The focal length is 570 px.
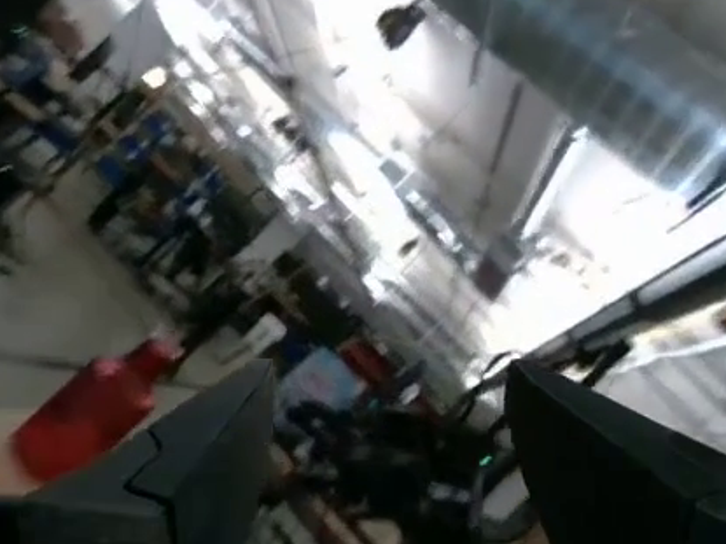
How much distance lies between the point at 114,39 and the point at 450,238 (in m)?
2.970

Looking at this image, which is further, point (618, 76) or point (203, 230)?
point (203, 230)

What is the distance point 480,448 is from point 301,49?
3928 mm

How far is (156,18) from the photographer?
4.437 meters

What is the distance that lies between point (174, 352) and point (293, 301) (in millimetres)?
4630

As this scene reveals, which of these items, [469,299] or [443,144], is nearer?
[443,144]

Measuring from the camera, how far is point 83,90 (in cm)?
404.8

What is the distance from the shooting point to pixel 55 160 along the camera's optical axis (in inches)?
170.88

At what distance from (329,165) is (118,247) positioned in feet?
7.509

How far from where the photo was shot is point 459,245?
4.437 m

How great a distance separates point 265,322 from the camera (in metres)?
5.088

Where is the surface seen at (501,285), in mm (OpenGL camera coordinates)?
(1028, -106, -4258)

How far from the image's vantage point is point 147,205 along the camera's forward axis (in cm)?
527.5

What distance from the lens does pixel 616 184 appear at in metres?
2.571

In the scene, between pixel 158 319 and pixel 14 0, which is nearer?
pixel 14 0

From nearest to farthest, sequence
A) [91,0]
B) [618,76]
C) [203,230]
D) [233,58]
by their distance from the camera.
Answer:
[618,76]
[91,0]
[233,58]
[203,230]

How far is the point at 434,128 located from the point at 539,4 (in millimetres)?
1514

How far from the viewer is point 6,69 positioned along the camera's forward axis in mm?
3303

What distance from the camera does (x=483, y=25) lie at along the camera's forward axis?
7.634ft

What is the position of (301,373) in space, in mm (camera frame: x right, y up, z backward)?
(-220, -364, -2022)

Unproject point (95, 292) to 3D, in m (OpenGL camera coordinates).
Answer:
(-2.193, -0.173, -4.564)

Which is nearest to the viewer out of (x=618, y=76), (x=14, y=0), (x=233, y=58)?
(x=618, y=76)

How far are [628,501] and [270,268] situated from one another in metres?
5.073
